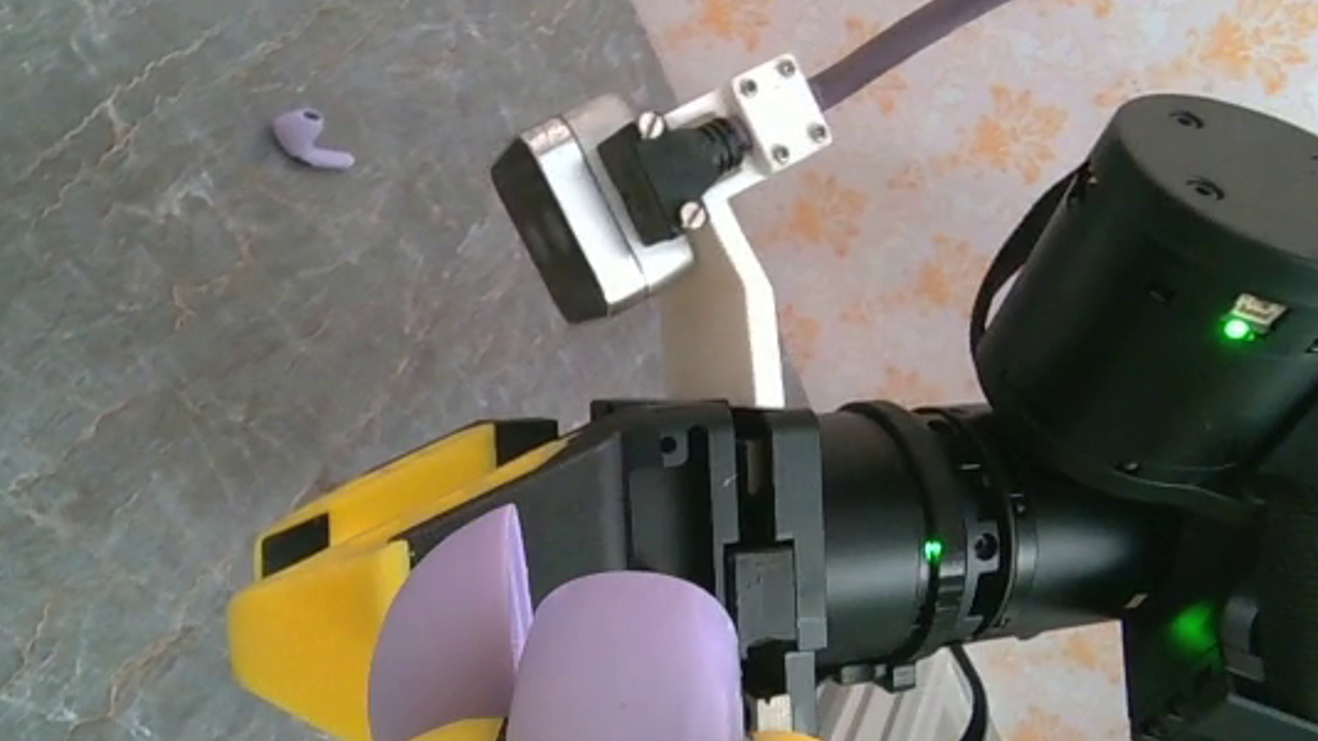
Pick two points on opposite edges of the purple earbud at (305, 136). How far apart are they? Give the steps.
True size ≈ 2.3 cm
Edges: (288, 112), (328, 168)
Size in pixels = √((328 − 288)² + (168 − 112)²) = 69 px
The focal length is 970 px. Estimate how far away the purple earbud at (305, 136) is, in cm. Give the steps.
Depth = focal length × true size / size in pixels = 970 × 2.3 / 69 = 32.3 cm
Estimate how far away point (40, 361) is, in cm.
25.0
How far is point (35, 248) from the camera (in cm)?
25.6
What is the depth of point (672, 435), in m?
0.159
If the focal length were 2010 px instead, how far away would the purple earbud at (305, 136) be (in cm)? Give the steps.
Depth = focal length × true size / size in pixels = 2010 × 2.3 / 69 = 67.0 cm
